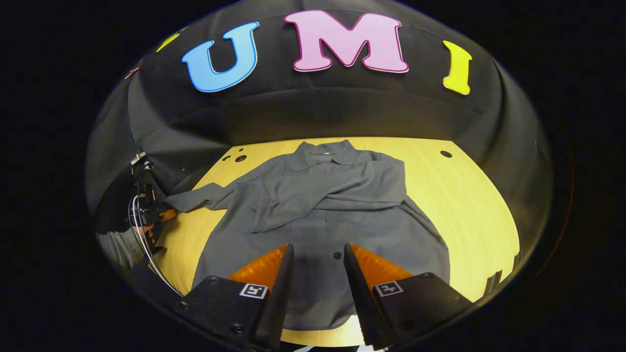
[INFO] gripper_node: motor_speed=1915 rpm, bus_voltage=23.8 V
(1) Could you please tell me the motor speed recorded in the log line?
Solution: The recorded motor speed is 1915 rpm.
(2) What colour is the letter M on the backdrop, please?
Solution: Pink
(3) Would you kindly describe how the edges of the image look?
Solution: The edges of the image are black, with the scene shown in a rounded, fisheye-like view.
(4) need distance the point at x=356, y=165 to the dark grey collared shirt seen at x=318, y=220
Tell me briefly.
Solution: approx 9.3 inches
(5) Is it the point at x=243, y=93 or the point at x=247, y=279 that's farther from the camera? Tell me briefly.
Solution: Probably the point at x=243, y=93.
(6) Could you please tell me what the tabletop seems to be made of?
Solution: The tabletop seems to be made of light-coloured wood.
